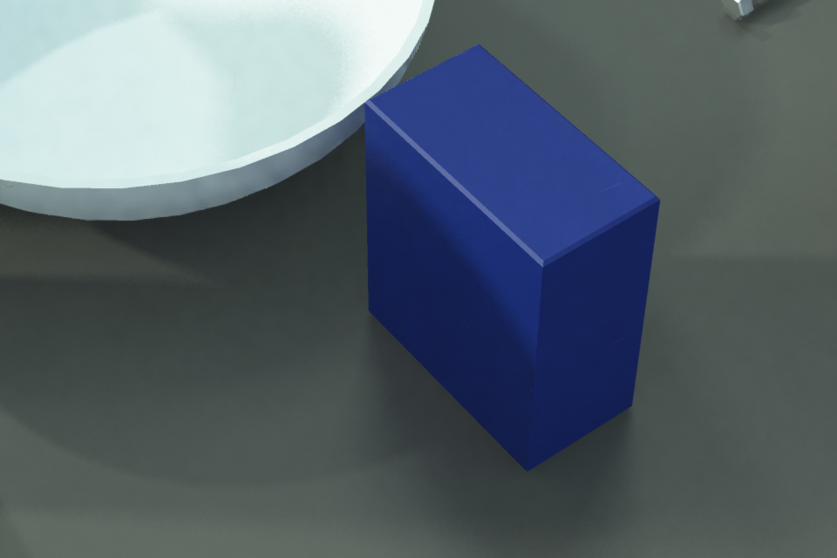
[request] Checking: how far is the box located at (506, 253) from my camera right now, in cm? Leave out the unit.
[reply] 42.8
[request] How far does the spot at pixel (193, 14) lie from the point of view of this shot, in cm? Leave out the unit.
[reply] 57.4
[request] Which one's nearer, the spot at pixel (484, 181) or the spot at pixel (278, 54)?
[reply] spot at pixel (484, 181)
